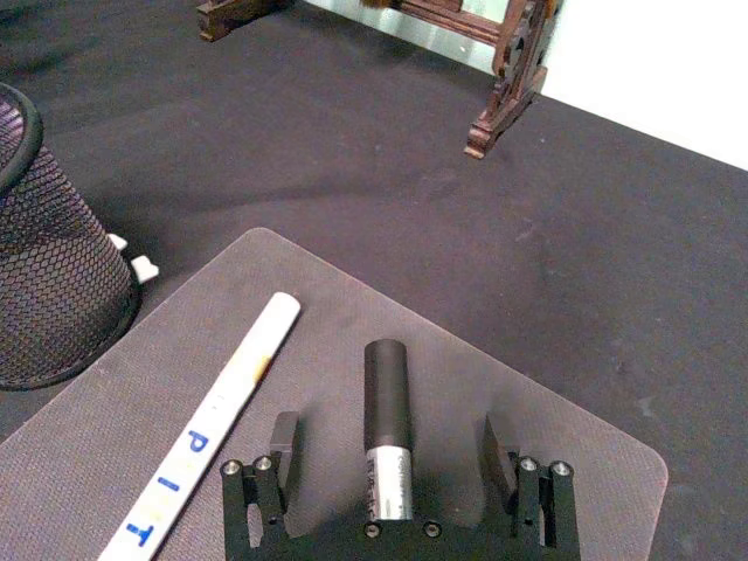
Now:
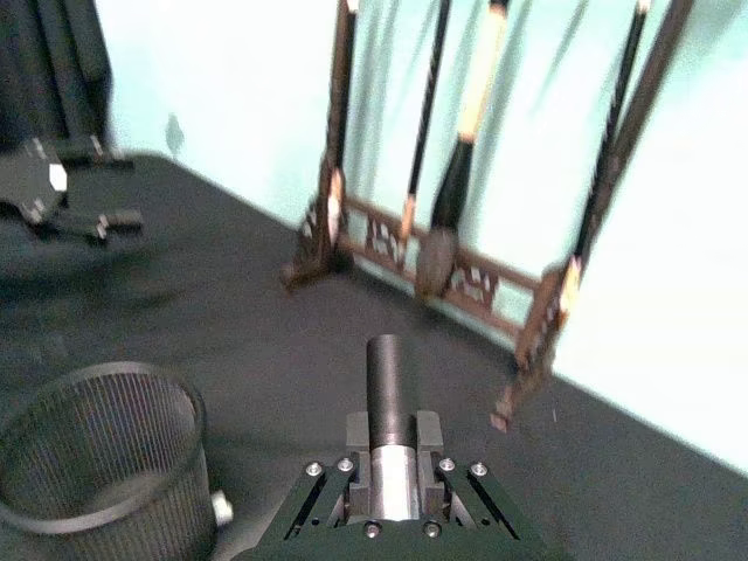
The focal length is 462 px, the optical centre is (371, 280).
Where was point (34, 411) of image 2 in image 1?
out of view
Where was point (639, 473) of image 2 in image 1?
[638, 186]
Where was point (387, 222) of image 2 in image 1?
out of view
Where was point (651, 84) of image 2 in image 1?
out of view
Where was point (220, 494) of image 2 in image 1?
[143, 255]
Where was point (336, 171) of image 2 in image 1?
out of view
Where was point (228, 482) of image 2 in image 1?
[151, 242]
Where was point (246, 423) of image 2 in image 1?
[168, 182]
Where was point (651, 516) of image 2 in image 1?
[647, 226]
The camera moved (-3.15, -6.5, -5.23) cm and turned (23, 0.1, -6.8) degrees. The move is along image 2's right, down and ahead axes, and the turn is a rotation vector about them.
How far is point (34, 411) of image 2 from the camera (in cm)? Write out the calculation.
Same point in image 1: out of view, so can't triangulate
Depth by eye ≈ 21.4 cm
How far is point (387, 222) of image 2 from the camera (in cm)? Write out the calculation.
Same point in image 1: out of view, so can't triangulate
Depth by eye ≈ 42.7 cm
